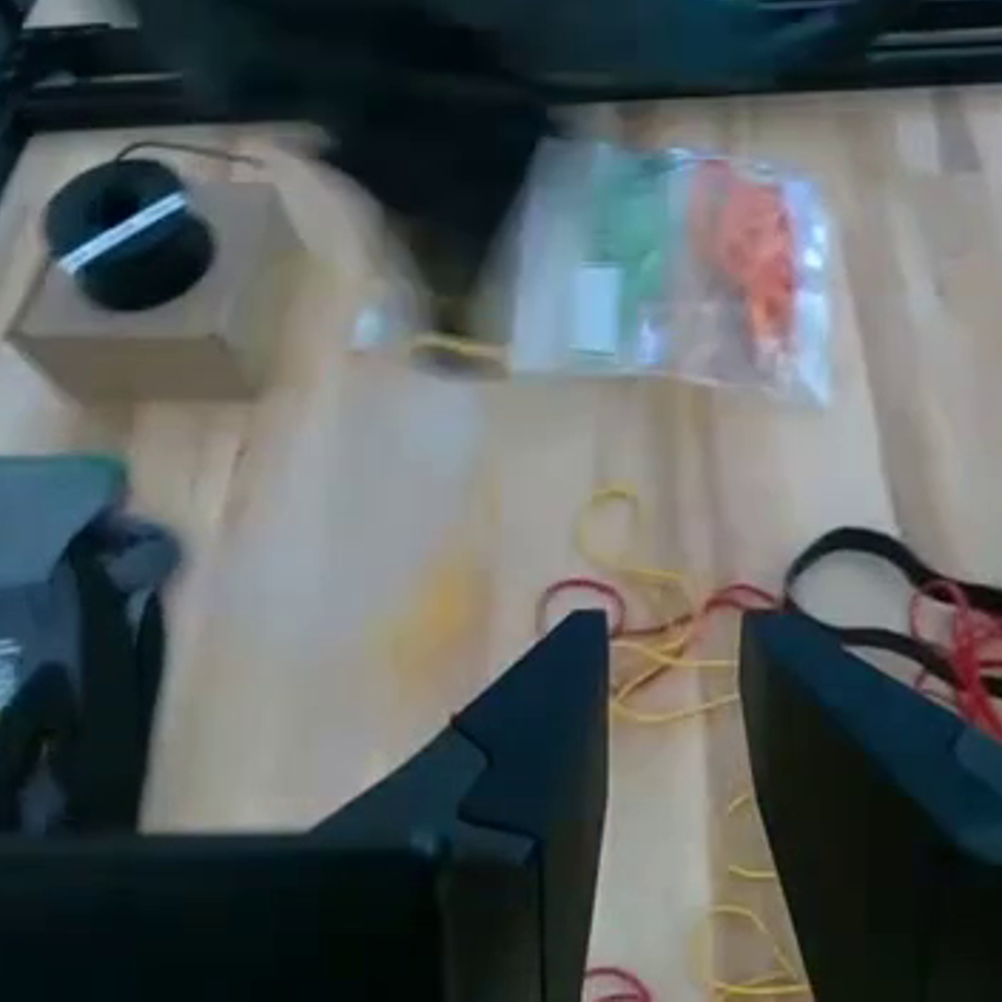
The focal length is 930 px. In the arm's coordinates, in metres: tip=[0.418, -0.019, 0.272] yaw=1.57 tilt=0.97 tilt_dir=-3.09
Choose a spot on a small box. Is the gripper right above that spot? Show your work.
Small box: at (189, 348)
Where the gripper would land: (690, 980)
Gap right in the image ≈ -0.219 m
Gap up in the image ≈ 0.259 m
Image right, in the arm's axes = (cos(yaw), sin(yaw)) = (cos(1.57), sin(1.57)) = (0.001, 1.000)
Image up, in the arm's axes = (-sin(yaw), cos(yaw)) = (-1.000, 0.001)
Move = gap right * image right + gap up * image up = -0.219 * (0.001, 1.000) + 0.259 * (-1.000, 0.001) = (-0.259, -0.219) m
Target = tip + move = (0.418, -0.019) + (-0.259, -0.219) = (0.159, -0.238) m
Distance to move = sqrt((-0.259)^2 + (-0.219)^2) = 0.339 m
Lined up (within 0.02 m)? 0.339 >= 0.02, so no
